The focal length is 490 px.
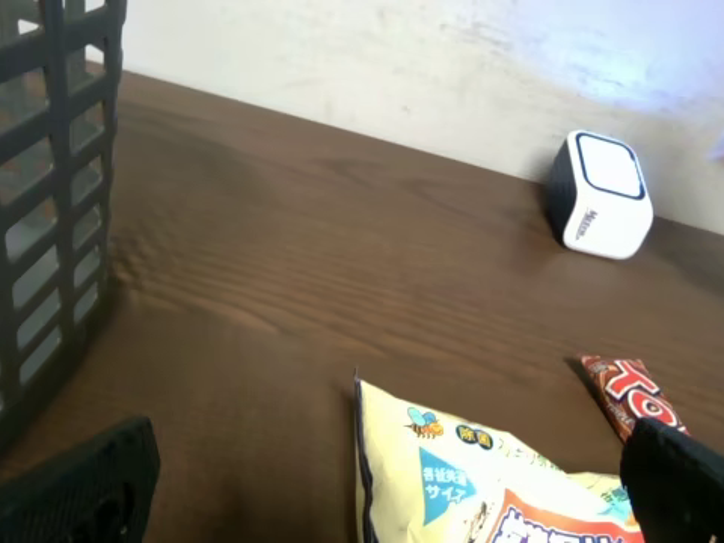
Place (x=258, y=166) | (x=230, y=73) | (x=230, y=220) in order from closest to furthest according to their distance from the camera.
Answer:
(x=230, y=220) < (x=258, y=166) < (x=230, y=73)

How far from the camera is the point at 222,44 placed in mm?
532

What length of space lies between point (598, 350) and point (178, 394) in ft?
1.007

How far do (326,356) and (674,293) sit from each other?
0.378m

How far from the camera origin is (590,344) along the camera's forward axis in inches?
15.02

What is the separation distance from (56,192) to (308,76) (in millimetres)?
416

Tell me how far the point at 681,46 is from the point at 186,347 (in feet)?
1.836

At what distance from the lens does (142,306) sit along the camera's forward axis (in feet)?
0.986

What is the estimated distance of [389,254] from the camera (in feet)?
1.335

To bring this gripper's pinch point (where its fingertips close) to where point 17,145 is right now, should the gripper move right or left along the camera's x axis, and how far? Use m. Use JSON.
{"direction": "left", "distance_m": 0.103}

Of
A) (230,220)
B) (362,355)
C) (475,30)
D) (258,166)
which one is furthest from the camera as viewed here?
(475,30)

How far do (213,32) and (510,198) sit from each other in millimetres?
368

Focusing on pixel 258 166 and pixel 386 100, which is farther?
pixel 386 100

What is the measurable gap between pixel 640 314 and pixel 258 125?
423 millimetres

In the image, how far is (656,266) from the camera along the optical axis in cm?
50.9

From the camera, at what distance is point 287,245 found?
38.2 centimetres

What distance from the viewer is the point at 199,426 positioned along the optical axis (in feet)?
0.822

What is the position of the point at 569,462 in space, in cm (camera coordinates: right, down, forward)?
(12.6, 11.5, 28.8)

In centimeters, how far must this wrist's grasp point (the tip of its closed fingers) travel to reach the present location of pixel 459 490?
12.0

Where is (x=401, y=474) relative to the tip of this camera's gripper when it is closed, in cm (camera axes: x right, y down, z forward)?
(1.2, 4.8, 10.1)

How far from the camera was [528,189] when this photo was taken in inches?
22.59

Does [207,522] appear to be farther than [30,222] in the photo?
Yes

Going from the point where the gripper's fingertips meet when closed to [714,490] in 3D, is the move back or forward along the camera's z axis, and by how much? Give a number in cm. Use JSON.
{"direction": "back", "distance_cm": 2.9}

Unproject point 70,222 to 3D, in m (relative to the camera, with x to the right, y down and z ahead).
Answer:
(-0.112, -0.019, 0.194)

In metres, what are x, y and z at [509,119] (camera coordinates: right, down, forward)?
(0.169, -0.174, 0.554)

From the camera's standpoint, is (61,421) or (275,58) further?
(275,58)

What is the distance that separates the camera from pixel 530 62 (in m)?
0.517
